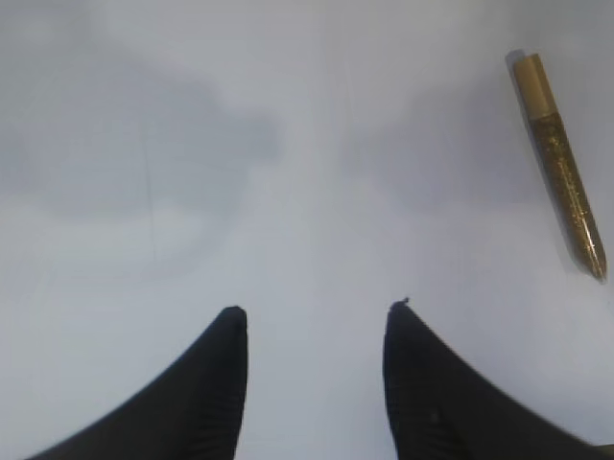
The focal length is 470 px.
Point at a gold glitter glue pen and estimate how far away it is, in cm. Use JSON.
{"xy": [557, 163], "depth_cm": 24.6}
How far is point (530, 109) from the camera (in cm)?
24.6
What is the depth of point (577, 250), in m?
0.259
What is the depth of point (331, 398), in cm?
25.0
